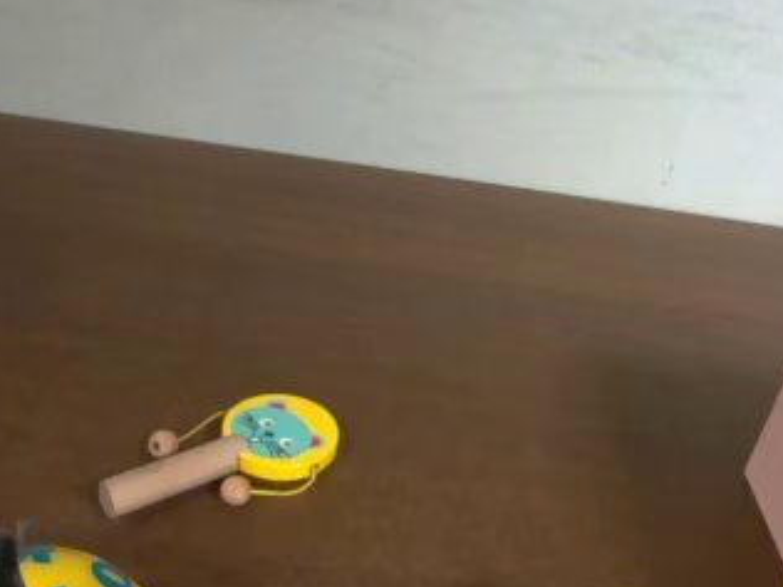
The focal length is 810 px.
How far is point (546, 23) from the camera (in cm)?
56.1
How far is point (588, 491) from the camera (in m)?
0.35
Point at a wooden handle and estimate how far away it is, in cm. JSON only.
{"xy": [164, 476], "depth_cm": 30.7}
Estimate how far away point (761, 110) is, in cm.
57.8
